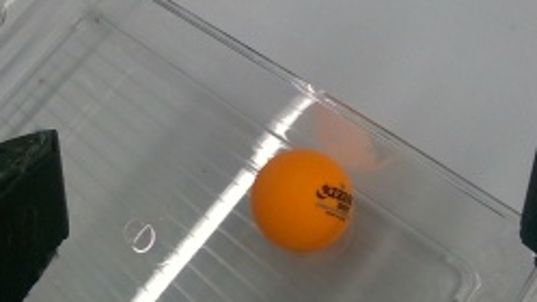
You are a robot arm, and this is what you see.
Operator: How wide must the gripper open to fit around the orange ball at [300, 186]? (Unit: millimeters) Format: JSON
Robot: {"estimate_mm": 38}
Operator: How do the tray at [35, 44] and the orange ball at [300, 186] compare, which is closer to the camera? Format: JSON
Robot: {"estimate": "orange ball"}
